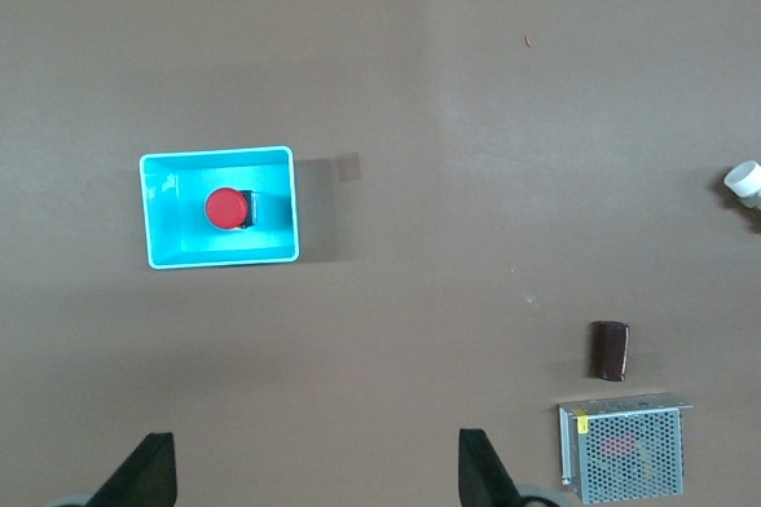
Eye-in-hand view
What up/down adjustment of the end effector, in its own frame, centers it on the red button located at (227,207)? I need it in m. It's 0.080 m up in the gripper's frame.
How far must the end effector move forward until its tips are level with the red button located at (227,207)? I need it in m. The red button located at (227,207): 0.306 m.
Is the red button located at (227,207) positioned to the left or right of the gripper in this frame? Looks like left.
